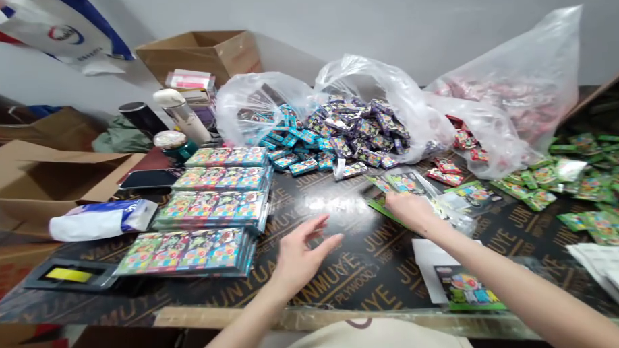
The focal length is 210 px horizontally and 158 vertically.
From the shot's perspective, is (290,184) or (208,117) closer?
(290,184)

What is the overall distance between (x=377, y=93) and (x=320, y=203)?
605 millimetres

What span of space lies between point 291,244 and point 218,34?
3.780ft

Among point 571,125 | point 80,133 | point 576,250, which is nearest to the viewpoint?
point 576,250

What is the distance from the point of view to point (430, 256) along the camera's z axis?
0.44m

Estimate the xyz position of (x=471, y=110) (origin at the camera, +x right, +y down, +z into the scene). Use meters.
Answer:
(0.427, -0.220, 0.508)

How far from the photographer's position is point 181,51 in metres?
0.65

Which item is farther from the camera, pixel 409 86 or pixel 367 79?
pixel 367 79

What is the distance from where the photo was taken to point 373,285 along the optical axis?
415 mm

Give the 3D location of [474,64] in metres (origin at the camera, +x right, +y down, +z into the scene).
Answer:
(0.539, -0.474, 0.610)

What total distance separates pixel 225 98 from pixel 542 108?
918 mm

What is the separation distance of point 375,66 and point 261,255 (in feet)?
2.27

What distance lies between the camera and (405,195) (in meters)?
0.41

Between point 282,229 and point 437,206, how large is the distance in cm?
38.9

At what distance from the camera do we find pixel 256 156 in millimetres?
548

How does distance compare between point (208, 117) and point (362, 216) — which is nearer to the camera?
point (362, 216)

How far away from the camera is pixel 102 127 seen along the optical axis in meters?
1.49

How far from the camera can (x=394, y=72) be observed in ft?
1.76

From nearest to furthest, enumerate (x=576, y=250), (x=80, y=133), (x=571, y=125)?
1. (x=576, y=250)
2. (x=571, y=125)
3. (x=80, y=133)

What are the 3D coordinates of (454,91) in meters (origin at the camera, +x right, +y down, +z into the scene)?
(0.518, -0.390, 0.684)

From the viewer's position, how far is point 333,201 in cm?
55.0

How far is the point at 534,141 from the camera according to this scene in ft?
1.82

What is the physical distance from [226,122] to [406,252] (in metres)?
0.61
